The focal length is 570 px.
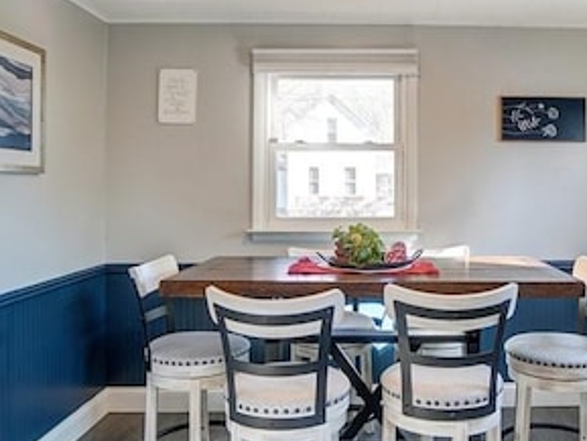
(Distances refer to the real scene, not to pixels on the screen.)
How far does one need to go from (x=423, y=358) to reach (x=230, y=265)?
44.6 inches

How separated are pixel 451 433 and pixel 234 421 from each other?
73cm

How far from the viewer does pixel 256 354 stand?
3.50 meters

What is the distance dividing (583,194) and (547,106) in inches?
24.2

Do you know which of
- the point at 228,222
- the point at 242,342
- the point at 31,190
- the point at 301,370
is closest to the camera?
the point at 301,370

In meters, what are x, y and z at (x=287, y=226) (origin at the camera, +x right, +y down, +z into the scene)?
(-0.01, 0.04, 3.64)

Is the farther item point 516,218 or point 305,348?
point 516,218

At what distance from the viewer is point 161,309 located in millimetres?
2959

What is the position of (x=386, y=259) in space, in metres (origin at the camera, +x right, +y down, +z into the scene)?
(0.42, 0.17, 2.45)

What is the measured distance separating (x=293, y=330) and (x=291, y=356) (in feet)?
3.11

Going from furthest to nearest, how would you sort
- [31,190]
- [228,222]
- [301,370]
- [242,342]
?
[228,222] > [31,190] > [242,342] > [301,370]

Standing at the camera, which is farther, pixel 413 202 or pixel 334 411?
pixel 413 202

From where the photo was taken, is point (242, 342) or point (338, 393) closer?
point (338, 393)

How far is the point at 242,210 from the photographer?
3.70m

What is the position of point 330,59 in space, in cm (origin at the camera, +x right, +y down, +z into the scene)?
(25, -100, 354)

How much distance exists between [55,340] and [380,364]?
1.80 meters

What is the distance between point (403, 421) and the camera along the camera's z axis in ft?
6.35

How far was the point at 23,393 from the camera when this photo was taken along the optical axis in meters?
3.00

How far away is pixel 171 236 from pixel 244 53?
48.8 inches

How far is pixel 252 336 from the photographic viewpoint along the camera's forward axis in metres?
1.89

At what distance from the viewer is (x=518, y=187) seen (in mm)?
3437

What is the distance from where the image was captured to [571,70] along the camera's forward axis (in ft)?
11.0

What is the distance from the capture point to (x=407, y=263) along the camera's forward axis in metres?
2.44
